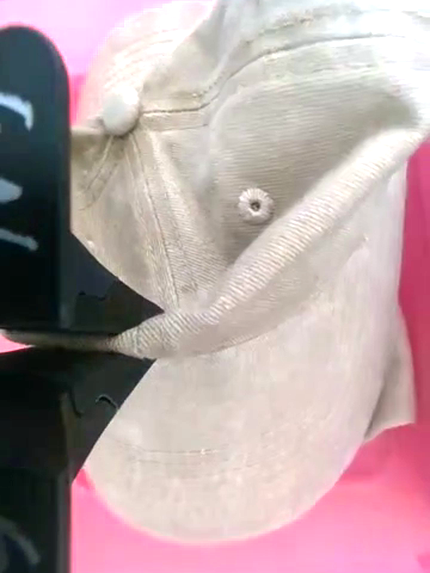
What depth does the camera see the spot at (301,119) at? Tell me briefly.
Roughly 11 cm from the viewpoint.

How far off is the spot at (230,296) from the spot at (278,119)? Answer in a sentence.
It's about 5 cm.

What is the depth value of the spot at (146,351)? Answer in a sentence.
It's 9 cm away.

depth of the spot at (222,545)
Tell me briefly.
Roughly 20 cm from the viewpoint.

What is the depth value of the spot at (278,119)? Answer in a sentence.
It's 11 cm away.

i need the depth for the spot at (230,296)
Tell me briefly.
Close to 9 cm.

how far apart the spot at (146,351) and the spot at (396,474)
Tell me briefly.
Straight line: 17 cm.

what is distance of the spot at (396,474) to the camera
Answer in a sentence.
The spot at (396,474) sits about 19 cm away.

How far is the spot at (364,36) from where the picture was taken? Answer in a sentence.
Its depth is about 10 cm.

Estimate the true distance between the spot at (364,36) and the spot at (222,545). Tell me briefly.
Roughly 23 cm in a straight line.

